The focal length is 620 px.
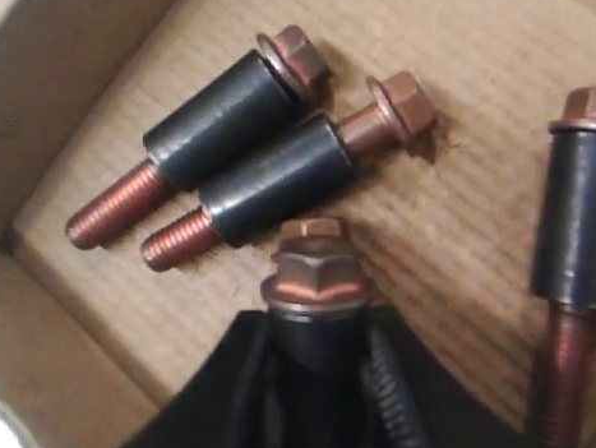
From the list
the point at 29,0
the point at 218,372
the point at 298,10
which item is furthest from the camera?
the point at 298,10

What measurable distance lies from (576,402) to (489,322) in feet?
0.08

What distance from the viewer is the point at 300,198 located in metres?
0.14

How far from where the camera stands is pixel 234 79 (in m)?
0.14

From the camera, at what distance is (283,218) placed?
148 millimetres

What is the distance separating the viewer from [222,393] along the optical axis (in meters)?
0.09

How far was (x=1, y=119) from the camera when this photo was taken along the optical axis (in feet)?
0.49

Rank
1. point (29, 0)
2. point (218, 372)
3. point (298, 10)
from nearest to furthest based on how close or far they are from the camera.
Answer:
point (218, 372) < point (29, 0) < point (298, 10)

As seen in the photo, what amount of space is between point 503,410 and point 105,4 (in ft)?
0.43

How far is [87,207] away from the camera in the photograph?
16.1 cm

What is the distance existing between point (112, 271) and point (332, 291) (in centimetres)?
8.2

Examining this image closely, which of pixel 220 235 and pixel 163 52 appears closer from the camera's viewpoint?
pixel 220 235

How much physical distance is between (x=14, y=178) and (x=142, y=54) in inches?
1.79

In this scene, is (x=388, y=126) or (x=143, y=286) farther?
(x=143, y=286)

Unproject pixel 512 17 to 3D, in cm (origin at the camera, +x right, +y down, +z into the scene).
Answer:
(5.2, -5.0, 14.7)

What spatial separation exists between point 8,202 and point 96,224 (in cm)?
2.7

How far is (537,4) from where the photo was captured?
14.6 centimetres

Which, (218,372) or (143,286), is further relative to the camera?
(143,286)

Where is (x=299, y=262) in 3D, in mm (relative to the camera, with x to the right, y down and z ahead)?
(0, 7, 108)

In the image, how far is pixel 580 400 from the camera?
131 millimetres

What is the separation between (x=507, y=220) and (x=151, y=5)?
0.10 metres

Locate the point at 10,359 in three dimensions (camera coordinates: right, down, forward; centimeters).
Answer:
(-6.2, 2.9, 14.2)

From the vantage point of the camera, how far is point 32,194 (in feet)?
0.56
